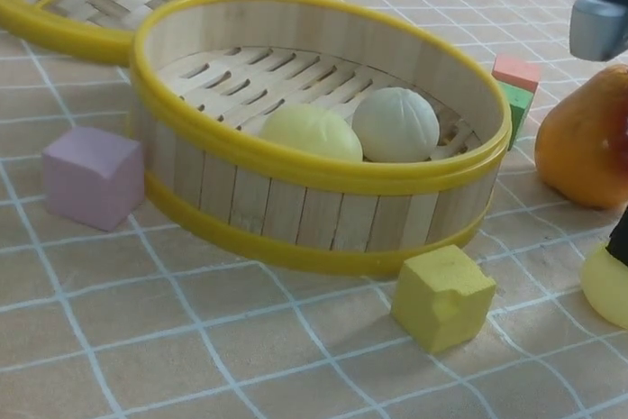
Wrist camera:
The estimated width of the purple block seen at <93, 159> is 5.1 cm.
Along the camera's viewing axis, the purple block seen at <93, 159> is 39.5 cm out.
